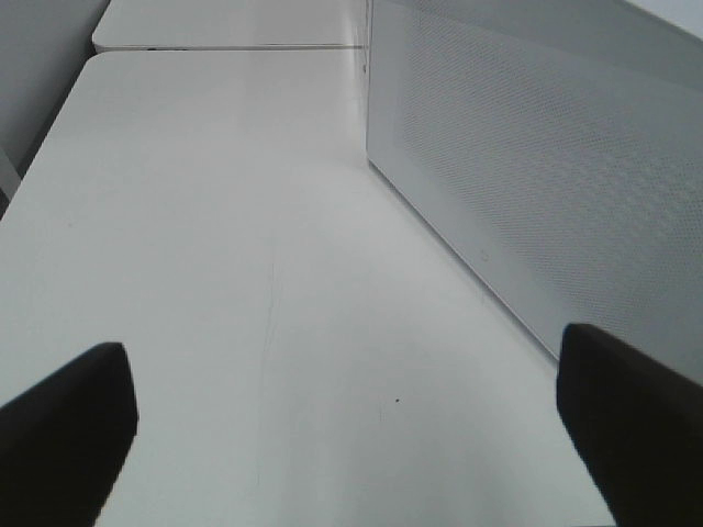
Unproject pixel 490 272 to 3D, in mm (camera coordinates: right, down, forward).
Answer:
(113, 27, 433)

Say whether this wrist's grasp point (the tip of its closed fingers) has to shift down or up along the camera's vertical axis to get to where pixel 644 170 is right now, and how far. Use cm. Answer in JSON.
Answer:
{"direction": "up", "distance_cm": 6.6}

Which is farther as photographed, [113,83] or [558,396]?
[113,83]

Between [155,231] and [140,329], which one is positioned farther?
[155,231]

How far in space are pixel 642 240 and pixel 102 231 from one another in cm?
42.7

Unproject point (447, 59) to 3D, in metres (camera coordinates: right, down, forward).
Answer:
(0.068, -0.124, 0.375)

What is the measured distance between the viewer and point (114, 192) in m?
0.524

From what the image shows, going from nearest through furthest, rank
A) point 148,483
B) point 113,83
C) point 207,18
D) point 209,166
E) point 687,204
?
1. point 687,204
2. point 148,483
3. point 209,166
4. point 113,83
5. point 207,18

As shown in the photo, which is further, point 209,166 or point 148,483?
point 209,166

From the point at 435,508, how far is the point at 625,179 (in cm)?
22.3

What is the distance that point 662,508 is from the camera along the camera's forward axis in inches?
3.44

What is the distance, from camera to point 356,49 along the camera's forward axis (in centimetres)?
69.2

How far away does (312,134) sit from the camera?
0.581 meters

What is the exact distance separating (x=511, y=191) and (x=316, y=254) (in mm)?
178

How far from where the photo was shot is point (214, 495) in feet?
1.124

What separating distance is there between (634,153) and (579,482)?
211 millimetres

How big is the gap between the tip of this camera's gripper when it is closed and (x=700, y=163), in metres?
0.211

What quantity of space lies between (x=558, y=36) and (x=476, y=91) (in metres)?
0.078

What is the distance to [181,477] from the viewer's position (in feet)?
1.149

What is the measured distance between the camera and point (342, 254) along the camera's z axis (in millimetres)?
472

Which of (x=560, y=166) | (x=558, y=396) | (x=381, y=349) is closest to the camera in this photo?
(x=558, y=396)

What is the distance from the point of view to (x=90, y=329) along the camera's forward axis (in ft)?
1.387

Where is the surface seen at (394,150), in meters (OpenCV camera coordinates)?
(0.041, -0.080, 0.490)

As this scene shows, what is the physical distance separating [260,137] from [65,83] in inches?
11.14

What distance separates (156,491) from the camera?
345 mm

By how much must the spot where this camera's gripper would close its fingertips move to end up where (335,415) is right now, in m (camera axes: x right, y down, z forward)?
(-0.010, 0.090, 0.256)

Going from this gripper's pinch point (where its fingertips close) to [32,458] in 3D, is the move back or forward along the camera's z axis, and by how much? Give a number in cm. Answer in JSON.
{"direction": "back", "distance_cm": 3.6}
